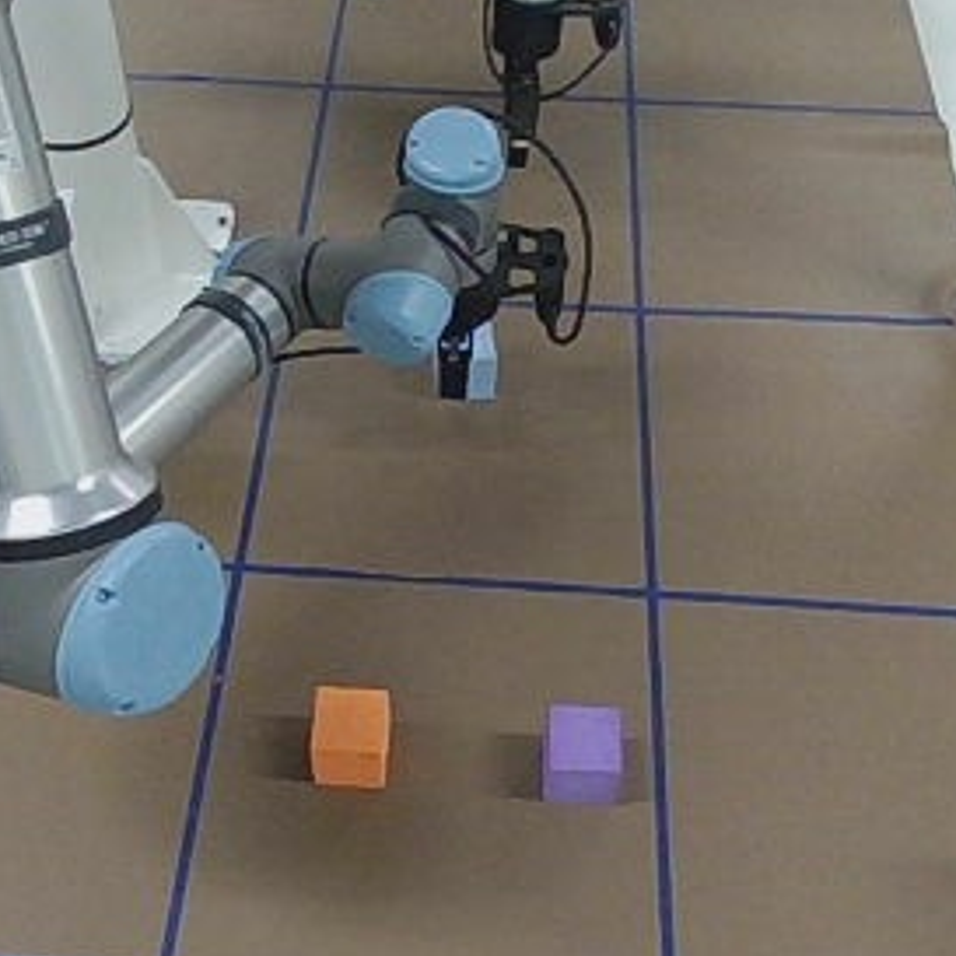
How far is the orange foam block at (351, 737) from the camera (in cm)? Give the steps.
Opposite edges: (351, 688), (351, 786)
Actual size ≈ 8.5 cm
Size in the image = 786 - 688 = 98 px
Focal length ≈ 1290 px
Depth = focal length × actual size / size in the image = 1290 × 8.5 / 98 = 111.9 cm
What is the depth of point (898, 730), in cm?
115.0
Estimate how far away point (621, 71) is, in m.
1.723
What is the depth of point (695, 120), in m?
1.661
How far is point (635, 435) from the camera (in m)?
1.350
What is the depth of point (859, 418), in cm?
136.4
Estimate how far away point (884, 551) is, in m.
1.265
